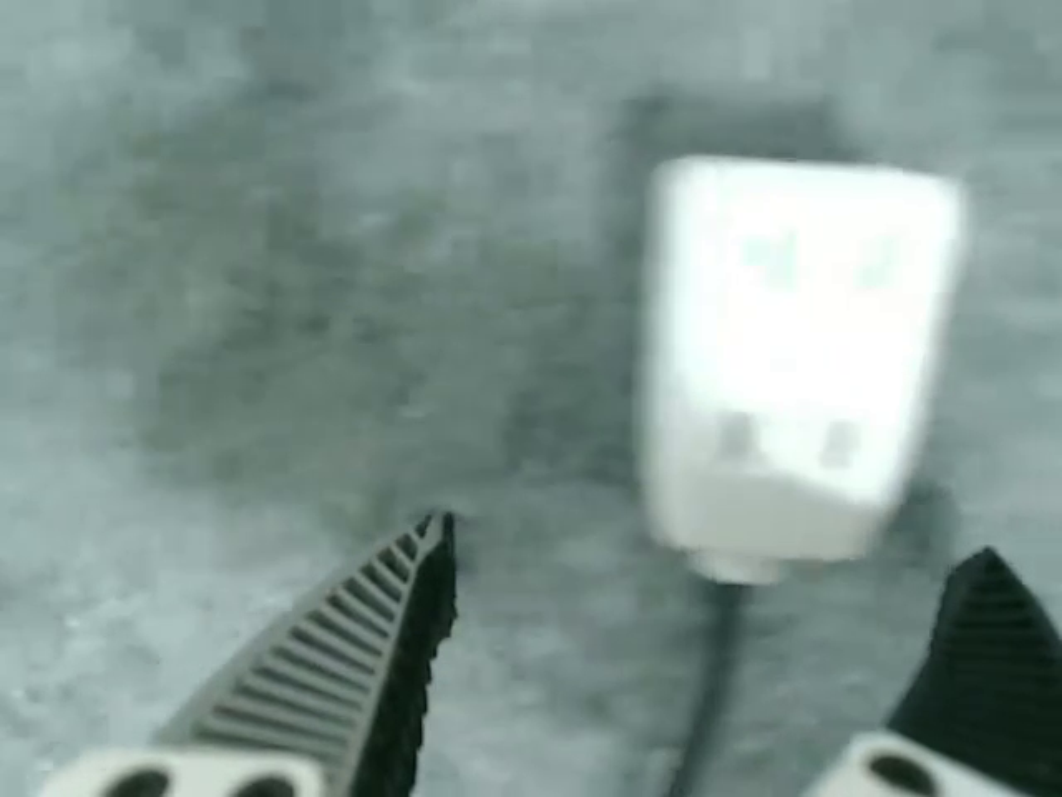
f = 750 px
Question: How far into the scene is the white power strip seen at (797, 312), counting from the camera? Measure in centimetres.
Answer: 9 cm

